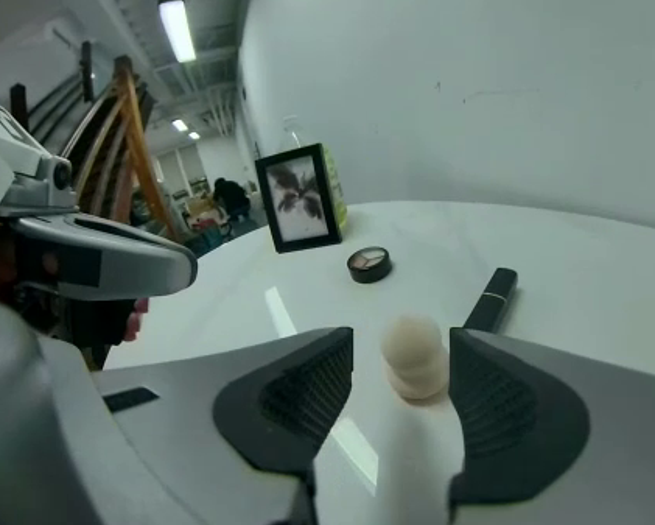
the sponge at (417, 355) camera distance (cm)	12.0
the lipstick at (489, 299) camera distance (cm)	15.4
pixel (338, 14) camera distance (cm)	46.4
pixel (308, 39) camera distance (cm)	68.3
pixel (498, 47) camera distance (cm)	18.7
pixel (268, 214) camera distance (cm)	39.4
